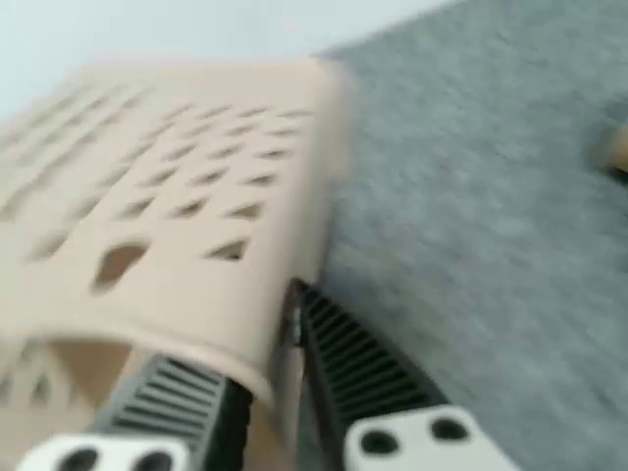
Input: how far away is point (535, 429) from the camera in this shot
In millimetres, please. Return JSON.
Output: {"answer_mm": 152}
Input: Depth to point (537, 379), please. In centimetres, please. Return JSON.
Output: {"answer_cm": 16.4}
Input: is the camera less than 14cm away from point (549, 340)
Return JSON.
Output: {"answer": false}
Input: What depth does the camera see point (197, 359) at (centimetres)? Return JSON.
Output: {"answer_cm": 9.3}
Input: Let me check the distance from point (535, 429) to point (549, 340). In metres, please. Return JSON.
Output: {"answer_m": 0.036}
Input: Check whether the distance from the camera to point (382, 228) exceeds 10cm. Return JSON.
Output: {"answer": true}
